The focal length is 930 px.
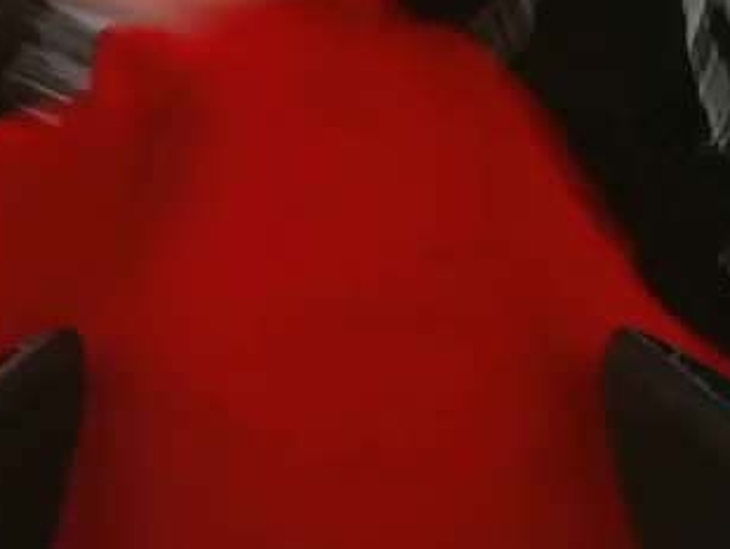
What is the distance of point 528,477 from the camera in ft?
0.471

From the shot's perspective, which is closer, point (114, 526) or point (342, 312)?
point (114, 526)

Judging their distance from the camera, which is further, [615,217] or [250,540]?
[615,217]

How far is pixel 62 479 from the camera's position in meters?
0.139

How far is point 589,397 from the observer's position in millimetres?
151

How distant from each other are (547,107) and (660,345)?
0.062 m

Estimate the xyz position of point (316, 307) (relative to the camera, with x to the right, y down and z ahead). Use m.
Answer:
(-0.008, 0.006, 0.159)

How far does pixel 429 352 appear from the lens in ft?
0.507

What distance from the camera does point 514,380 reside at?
0.152 metres

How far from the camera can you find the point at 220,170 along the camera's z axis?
17.1 centimetres

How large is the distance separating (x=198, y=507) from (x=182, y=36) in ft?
0.315

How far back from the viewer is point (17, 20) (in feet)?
0.660

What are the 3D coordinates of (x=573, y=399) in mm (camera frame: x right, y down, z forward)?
(34, 20, 151)

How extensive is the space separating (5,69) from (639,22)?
0.461ft

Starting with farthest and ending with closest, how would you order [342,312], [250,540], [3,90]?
[3,90] → [342,312] → [250,540]

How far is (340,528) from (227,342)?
36mm

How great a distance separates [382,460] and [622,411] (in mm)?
37

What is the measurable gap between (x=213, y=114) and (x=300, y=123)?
1.7 centimetres

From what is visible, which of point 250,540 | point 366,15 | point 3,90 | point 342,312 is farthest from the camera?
point 3,90

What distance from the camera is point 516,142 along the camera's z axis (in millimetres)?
174

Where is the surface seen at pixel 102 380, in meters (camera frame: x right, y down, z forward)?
(-0.043, 0.017, 0.152)

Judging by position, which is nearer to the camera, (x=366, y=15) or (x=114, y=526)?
(x=114, y=526)

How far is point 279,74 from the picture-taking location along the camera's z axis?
18.1 centimetres
